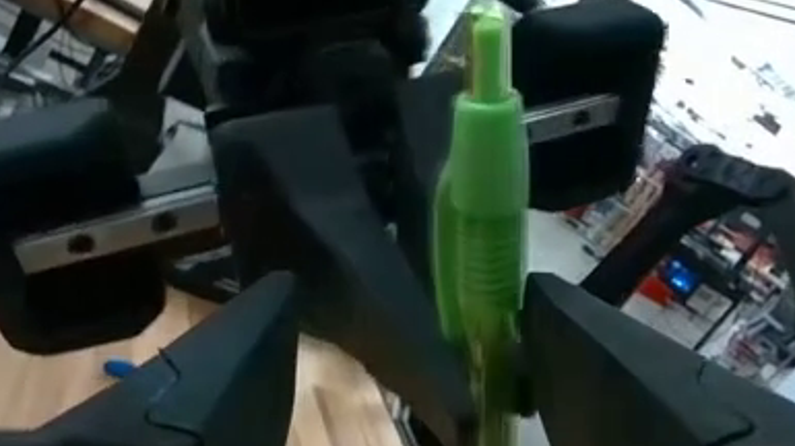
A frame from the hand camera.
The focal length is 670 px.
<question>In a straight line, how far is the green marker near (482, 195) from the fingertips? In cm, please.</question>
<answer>2.3cm</answer>
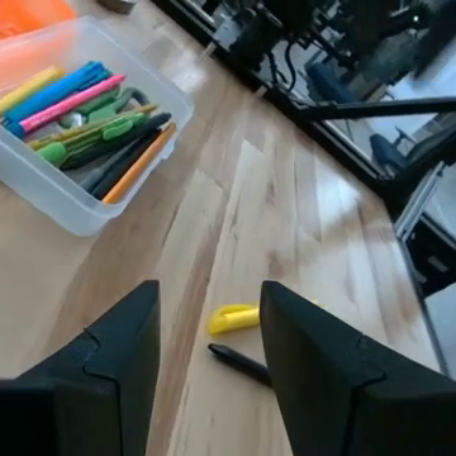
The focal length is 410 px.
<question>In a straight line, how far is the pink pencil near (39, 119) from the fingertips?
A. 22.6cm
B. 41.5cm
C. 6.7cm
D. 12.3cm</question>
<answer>A</answer>
